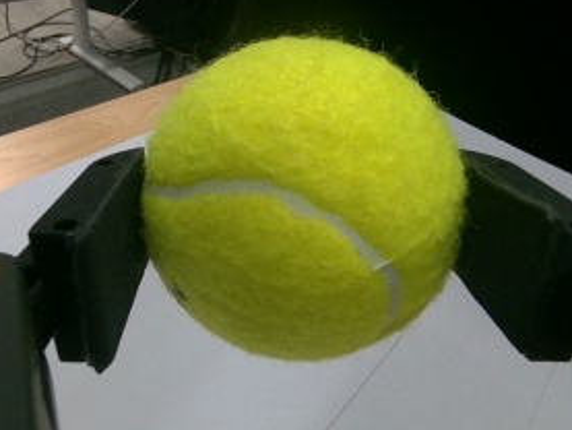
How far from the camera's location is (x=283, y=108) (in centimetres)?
8.0

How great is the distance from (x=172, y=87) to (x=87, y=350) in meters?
0.523

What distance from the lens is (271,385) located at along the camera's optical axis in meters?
0.269

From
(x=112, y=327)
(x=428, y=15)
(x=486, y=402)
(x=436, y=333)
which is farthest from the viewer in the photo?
(x=428, y=15)

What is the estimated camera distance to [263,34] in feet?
5.294

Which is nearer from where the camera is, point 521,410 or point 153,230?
point 153,230

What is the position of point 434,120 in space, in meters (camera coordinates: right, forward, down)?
(0.031, 0.094, -0.019)

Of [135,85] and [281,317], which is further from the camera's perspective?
[135,85]

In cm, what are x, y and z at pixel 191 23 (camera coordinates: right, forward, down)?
(-39.3, 182.8, -78.8)

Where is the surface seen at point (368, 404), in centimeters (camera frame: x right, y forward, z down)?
(5.0, 27.4, 11.5)

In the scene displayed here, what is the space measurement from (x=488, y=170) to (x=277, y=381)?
21.2cm

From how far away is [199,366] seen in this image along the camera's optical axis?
10.60 inches

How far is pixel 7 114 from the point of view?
1.540m

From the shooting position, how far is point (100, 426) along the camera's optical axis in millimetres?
234

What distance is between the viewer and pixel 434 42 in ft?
3.791

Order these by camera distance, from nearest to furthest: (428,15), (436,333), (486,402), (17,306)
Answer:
(17,306) < (486,402) < (436,333) < (428,15)

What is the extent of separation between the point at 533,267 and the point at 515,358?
11.08 inches

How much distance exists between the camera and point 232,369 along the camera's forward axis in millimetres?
273

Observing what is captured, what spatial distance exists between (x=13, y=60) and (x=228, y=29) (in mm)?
940

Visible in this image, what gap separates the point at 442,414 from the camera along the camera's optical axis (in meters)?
0.278

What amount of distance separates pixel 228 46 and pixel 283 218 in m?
1.700

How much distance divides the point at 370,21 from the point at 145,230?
138.6 cm

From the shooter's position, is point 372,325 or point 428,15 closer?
point 372,325
